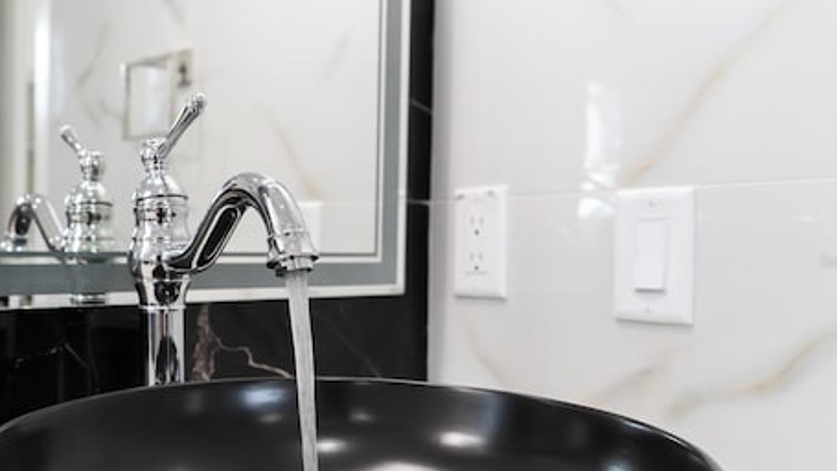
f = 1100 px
From one end to the other, the white outlet cover seen at (655, 254) is roughly 12.1 cm.
To fit around the white outlet cover seen at (655, 254), the fingers should spread 7.2 cm.
